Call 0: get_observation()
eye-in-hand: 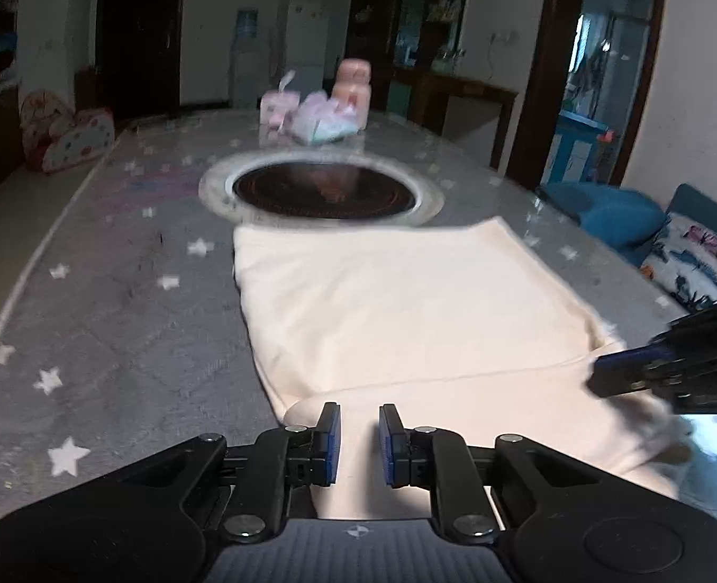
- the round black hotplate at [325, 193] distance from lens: 49.2 cm
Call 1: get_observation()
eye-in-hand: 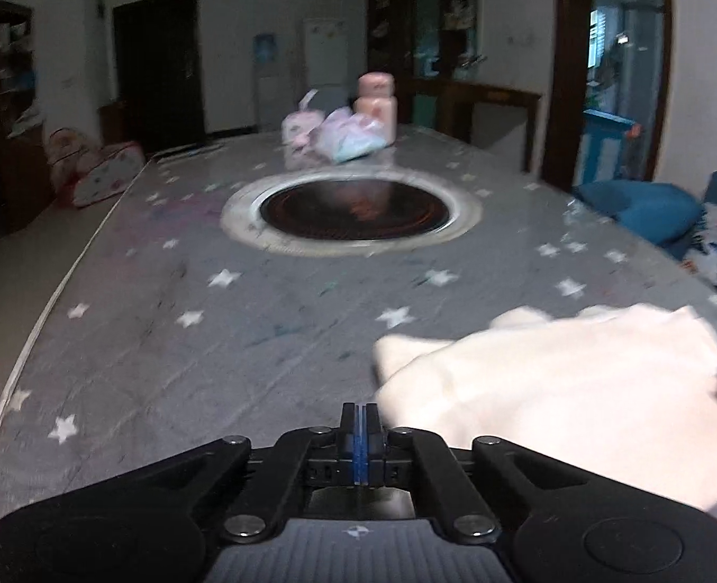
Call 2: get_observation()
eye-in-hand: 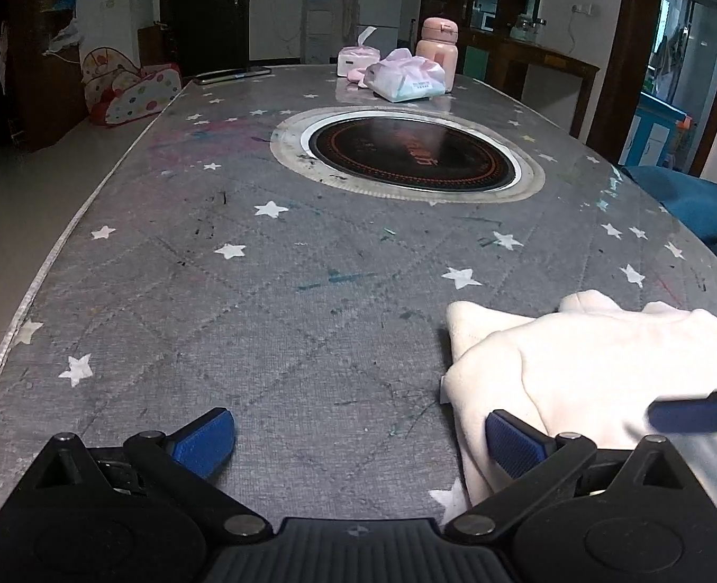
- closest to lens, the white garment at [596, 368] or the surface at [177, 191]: the white garment at [596, 368]
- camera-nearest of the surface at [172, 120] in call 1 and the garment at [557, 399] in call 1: the garment at [557, 399] in call 1
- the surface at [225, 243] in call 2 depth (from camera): 26.3 cm
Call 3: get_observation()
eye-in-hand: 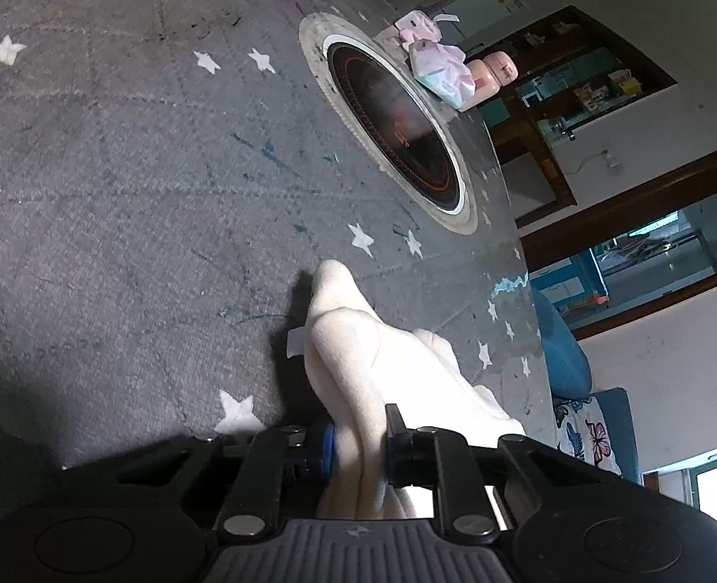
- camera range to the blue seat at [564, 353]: 131.2 cm
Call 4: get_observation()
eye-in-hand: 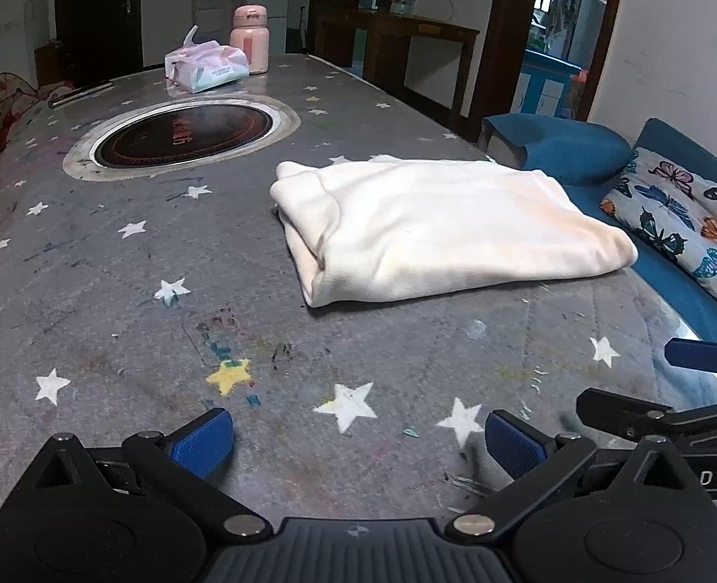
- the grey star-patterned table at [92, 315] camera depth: 20.3 cm
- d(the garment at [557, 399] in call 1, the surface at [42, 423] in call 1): 31.3 cm
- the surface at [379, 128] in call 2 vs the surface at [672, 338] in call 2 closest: the surface at [672, 338] in call 2
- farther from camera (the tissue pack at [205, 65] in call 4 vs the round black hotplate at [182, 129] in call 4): the tissue pack
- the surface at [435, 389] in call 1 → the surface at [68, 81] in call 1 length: 436.1 cm
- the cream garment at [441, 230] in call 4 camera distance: 25.6 cm
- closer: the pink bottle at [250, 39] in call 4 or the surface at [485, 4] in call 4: the pink bottle at [250, 39] in call 4
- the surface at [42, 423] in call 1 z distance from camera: 18.3 cm
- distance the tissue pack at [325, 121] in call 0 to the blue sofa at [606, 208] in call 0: 104.4 cm
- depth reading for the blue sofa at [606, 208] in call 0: 115.5 cm
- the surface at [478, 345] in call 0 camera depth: 26.5 cm
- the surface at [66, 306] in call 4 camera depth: 20.5 cm
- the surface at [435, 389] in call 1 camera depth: 18.3 cm
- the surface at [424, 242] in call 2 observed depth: 27.8 cm
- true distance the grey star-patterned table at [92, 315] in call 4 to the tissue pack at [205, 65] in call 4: 56.1 cm
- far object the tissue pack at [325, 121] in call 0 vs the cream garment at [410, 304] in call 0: the tissue pack
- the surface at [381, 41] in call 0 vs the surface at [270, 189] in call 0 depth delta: 343.6 cm
